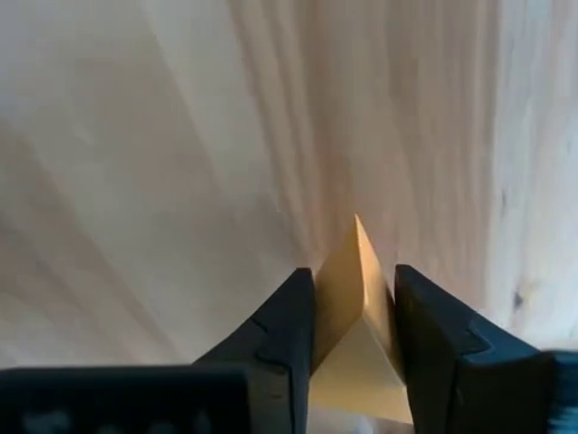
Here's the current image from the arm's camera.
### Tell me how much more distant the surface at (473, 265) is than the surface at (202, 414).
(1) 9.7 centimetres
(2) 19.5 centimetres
(1) 9.7 centimetres

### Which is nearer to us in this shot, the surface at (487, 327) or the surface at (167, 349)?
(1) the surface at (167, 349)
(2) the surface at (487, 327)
(2) the surface at (487, 327)

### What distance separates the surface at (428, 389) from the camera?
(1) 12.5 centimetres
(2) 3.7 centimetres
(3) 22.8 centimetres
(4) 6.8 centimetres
(4) 6.8 centimetres

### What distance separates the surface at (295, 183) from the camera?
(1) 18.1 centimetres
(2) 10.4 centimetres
(2) 10.4 centimetres

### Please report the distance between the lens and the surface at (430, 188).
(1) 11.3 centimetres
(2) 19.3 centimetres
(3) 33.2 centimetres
(1) 11.3 centimetres

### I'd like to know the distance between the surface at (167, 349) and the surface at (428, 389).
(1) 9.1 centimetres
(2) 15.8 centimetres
(1) 9.1 centimetres

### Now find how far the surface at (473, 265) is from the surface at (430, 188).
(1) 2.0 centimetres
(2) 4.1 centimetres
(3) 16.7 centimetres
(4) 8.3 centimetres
(2) 4.1 centimetres

